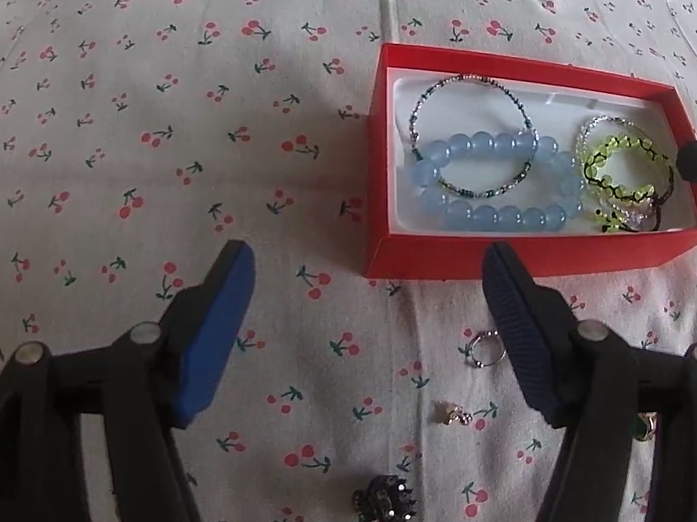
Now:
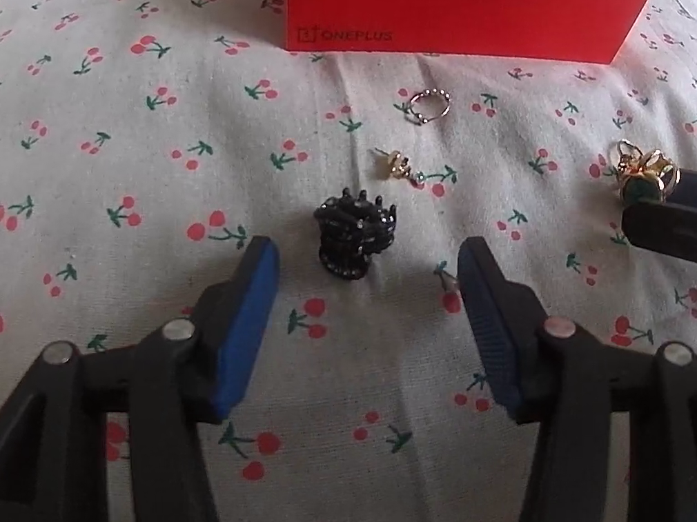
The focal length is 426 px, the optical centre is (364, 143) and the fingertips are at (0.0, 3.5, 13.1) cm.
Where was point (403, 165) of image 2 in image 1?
[456, 413]
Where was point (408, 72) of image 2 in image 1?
[475, 310]
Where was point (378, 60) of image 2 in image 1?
[450, 296]
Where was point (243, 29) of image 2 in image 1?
[323, 250]
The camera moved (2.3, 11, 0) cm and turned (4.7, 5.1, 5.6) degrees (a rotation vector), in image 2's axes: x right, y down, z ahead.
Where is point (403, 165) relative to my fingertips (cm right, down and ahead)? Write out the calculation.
In image 1: (456, 413)
Lens distortion: too large to triangulate
Depth by eye ≈ 13.7 cm
Right of the camera = (x - centre x) · depth / focal length = (403 - 364) · 13.7 / 426 = 1.3 cm
Down from the camera = (y - centre y) · depth / focal length = (165 - 143) · 13.7 / 426 = 0.7 cm
From the fingertips = (right, down, depth) - fingertips = (1.3, 0.7, 13.7) - (0.0, 3.5, 13.1) = (1.3, -2.8, 0.6) cm
If I closed now, would that point be between the fingertips? no
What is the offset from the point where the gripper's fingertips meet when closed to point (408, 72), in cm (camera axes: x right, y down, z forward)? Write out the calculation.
In image 1: (475, 310)
Lens distortion: large, but it has little effect on this depth
Without the rotation = (475, 310) rotated by (-4.7, -5.1, -5.6) degrees = (456, 338)
Shift in y = 338 - 72 = 266 px
Pixels from centre = 338 - 143 = 195 px
Depth = (focal length · move down - pixels from centre · move ahead) / shift = (426 · 11 - 195 · 0) / 266 = (4686 - 0) / 266 = 4686 / 266 = 17.6 cm
Right of the camera = (x - centre x) · depth / focal length = (408 - 364) · 17.6 / 426 = 1.8 cm
Down from the camera = (y - centre y) · depth / focal length = (72 - 143) · 17.6 / 426 = -2.9 cm
From the fingertips = (right, down, depth) - fingertips = (1.8, -2.9, 17.6) - (0.0, 3.5, 13.1) = (1.8, -6.4, 4.5) cm
If I closed now, would that point be between the fingertips? no
